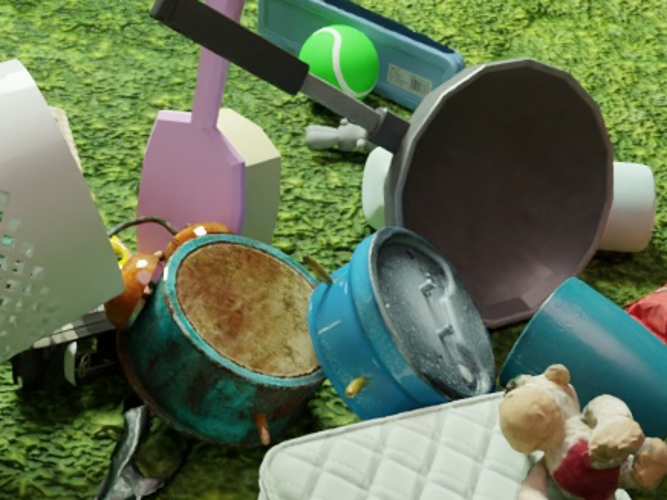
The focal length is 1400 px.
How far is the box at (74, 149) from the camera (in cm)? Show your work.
Edges: (65, 112), (65, 333)
True size across the line of sight ≈ 14.3 cm
Size in pixels = 333 − 112 = 221 px
Depth = focal length × true size / size in pixels = 1400 × 14.3 / 221 = 90.6 cm
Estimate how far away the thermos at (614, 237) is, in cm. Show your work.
Edges: (360, 193), (656, 209)
True size across the line of sight ≈ 21.4 cm
Size in pixels = √((656 − 360)² + (209 − 193)²) = 296 px
Depth = focal length × true size / size in pixels = 1400 × 21.4 / 296 = 101.2 cm
